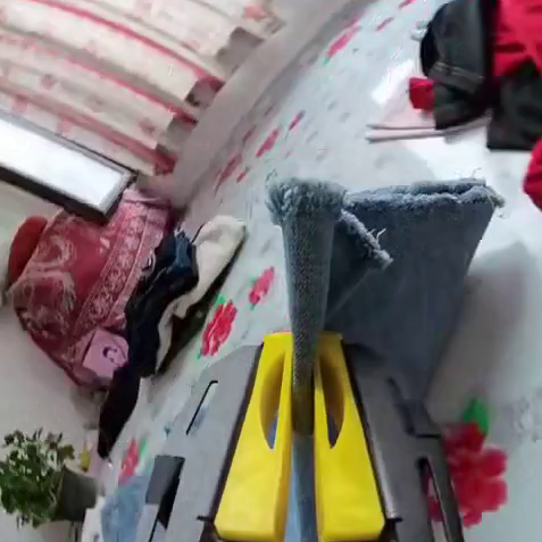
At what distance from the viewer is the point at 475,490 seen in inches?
6.70

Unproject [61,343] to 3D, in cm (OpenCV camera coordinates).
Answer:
(-115.4, 34.6, 150.8)

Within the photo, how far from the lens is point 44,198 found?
161.0 cm

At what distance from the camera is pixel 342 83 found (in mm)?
912

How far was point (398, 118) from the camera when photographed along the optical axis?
53.0 centimetres

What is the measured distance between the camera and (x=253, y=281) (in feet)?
2.29

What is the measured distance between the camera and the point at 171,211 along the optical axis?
2084 millimetres

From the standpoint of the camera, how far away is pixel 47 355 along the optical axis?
157.9cm

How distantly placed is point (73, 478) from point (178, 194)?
1.79m

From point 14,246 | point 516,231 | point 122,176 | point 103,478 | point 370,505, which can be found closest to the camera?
point 370,505

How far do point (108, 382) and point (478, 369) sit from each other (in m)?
1.52

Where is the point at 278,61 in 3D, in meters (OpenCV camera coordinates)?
(0.037, -1.200, 1.654)

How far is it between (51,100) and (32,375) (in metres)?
1.62

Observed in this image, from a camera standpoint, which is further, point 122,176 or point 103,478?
point 122,176

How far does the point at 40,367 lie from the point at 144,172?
133.6 centimetres

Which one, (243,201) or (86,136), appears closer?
(243,201)

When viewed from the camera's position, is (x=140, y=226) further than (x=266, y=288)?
Yes

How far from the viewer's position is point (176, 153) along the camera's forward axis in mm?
1962

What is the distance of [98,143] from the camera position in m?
1.77

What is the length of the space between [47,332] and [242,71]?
5.900 feet

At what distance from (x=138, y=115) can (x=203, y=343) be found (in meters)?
1.64

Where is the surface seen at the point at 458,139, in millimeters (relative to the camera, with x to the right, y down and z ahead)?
(256, -196, 392)

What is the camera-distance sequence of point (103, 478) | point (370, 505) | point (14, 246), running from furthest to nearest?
point (14, 246) → point (103, 478) → point (370, 505)
